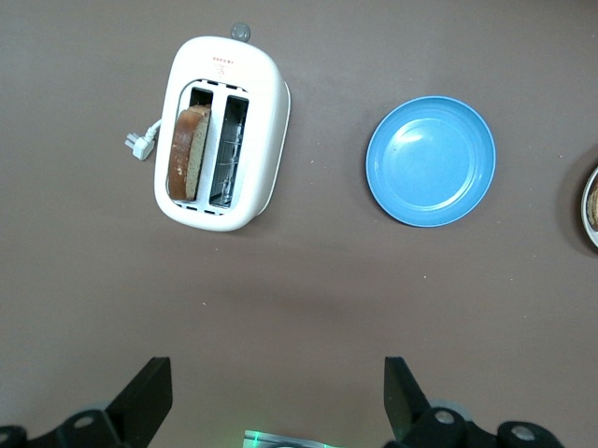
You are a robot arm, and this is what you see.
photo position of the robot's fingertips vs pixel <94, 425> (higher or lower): Higher
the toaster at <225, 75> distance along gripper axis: 25.5 centimeters
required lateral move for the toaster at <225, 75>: Left
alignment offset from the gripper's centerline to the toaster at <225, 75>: Left: 7.5 centimeters, up: 21.0 centimeters
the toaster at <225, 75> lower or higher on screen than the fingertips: Higher
